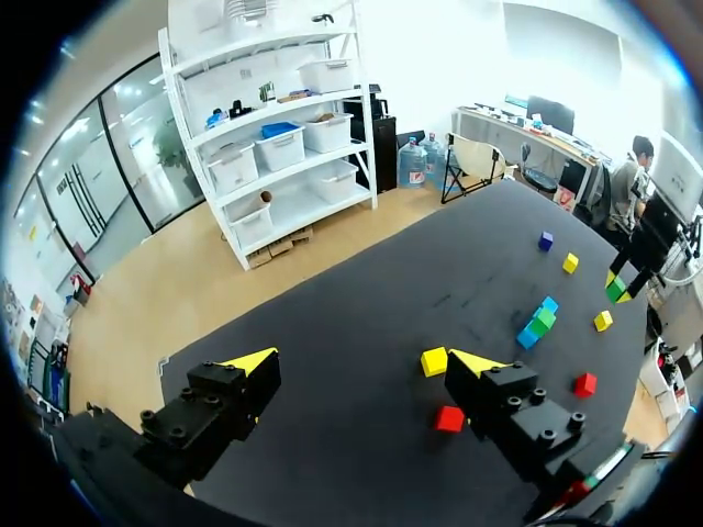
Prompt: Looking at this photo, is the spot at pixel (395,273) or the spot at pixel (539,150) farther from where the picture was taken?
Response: The spot at pixel (539,150).

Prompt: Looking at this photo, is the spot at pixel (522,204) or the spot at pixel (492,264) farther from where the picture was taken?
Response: The spot at pixel (522,204).

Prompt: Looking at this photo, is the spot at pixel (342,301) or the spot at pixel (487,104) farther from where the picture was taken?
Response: The spot at pixel (487,104).

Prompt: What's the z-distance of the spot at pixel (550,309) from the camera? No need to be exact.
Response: 299 millimeters.

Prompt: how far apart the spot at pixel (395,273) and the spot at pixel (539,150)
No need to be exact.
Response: 3066 millimeters.

